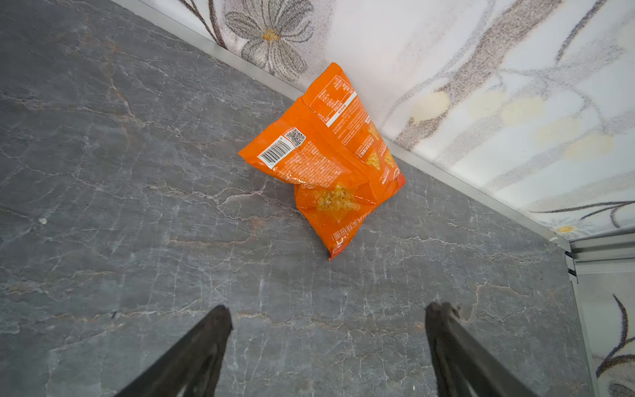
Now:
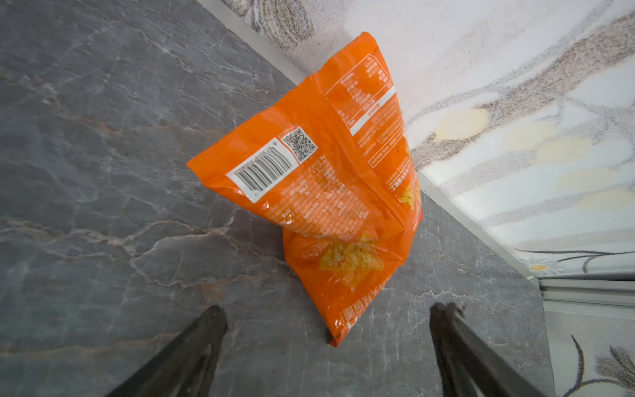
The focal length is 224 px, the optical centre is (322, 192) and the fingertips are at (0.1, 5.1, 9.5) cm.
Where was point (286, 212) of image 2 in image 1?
[288, 172]
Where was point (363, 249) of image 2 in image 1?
[345, 197]
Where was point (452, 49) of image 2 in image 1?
[400, 55]
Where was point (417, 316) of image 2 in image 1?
[404, 252]
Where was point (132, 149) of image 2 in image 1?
[212, 153]
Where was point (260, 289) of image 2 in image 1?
[283, 224]
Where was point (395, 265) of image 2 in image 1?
[370, 207]
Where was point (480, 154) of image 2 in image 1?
[455, 127]
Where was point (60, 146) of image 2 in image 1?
[184, 155]
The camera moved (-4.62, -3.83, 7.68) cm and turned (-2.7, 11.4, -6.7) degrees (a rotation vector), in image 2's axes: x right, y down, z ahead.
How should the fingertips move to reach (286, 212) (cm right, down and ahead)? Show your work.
Match in image 1: (288, 172)
Lens distortion: small
With the camera's turn undone = (288, 172) rotated by (2.7, -11.4, 6.7) degrees = (244, 153)
Shift in y = 153 - 212 = -59 px
Pixels from centre = 153 - 192 = -39 px
Depth = (focal length * move down - pixels from centre * move ahead) / shift = (224 * (-3.83) - (-39) * 7.68) / (-59) = (-857.92 - (-299.52)) / (-59) = -558.4 / (-59) = 9.5 cm
Right of the camera = (x - centre x) * depth / focal length = (286 - 322) * 9.5 / 224 = -1.5 cm
Down from the camera = (y - centre y) * depth / focal length = (212 - 192) * 9.5 / 224 = 0.8 cm
Offset = (right, down, depth) - fingertips = (-1.5, 0.8, 9.5) - (0.1, 5.1, 9.5) = (-1.6, -4.3, 0.0) cm
Between the fingers? no
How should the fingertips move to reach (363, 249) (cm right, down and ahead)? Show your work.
Match in image 1: (345, 197)
Lens distortion: small
With the camera's turn undone = (345, 197) rotated by (2.7, -11.4, 6.7) degrees = (300, 186)
Shift in x = 300 - 363 = -63 px
Pixels from centre = 300 - 322 = -22 px
Depth = (focal length * move right - pixels from centre * move ahead) / shift = (224 * (-4.62) - (-22) * 7.68) / (-63) = (-1034.88 - (-168.96)) / (-63) = -865.92 / (-63) = 13.7 cm
Right of the camera ≈ 2.5 cm
Down from the camera ≈ 3.3 cm
Offset = (right, down, depth) - fingertips = (2.5, 3.3, 13.7) - (0.1, 5.1, 9.5) = (2.4, -1.8, 4.2) cm
Between the fingers? no
